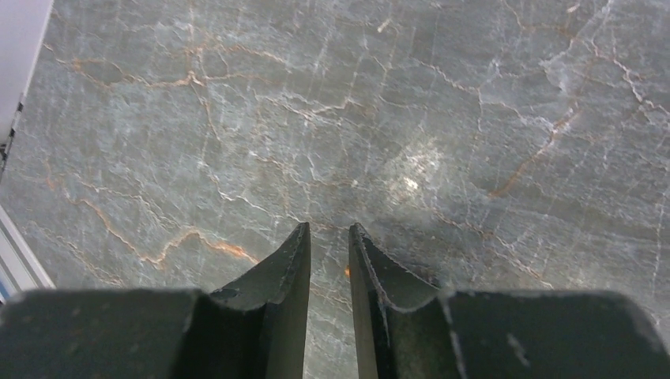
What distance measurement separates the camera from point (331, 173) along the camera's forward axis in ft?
0.548

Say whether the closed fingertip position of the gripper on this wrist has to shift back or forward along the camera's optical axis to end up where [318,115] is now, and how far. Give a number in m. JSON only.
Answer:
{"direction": "forward", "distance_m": 0.019}

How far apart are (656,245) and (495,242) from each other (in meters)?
0.049

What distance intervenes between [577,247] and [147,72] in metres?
0.253

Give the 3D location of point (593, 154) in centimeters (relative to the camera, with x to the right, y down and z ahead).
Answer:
(9.3, -1.3, 12.1)

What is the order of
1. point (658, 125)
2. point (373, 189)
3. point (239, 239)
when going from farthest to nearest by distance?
1. point (239, 239)
2. point (373, 189)
3. point (658, 125)

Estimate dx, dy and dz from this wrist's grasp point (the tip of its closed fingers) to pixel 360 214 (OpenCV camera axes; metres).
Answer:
(0.014, -0.006, 0.012)

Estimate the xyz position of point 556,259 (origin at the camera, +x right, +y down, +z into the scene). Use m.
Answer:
(0.084, 0.026, 0.128)

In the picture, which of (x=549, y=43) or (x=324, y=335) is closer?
(x=549, y=43)

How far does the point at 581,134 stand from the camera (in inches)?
4.83

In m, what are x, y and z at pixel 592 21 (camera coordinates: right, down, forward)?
(0.092, -0.060, 0.120)

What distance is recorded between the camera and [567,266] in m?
0.126

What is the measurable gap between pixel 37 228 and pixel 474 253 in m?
0.348

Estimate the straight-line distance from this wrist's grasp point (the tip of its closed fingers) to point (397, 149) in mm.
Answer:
46

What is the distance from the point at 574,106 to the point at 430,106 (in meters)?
0.052

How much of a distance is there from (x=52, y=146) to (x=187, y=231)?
0.540 feet

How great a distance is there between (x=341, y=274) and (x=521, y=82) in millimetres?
113

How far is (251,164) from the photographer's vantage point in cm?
18.8

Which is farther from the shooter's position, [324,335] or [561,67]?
[324,335]

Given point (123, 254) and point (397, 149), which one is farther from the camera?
point (123, 254)

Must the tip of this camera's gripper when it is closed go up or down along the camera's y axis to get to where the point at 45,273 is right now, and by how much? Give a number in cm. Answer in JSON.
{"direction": "down", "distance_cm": 5.4}

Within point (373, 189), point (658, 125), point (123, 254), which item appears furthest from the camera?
point (123, 254)

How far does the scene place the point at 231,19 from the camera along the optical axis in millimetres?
190

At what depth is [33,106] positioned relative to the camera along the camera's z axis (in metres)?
0.287

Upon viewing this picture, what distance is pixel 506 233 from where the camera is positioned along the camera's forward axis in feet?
0.442

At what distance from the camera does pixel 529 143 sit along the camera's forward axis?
13.0 cm

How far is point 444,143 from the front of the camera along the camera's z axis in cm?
14.4
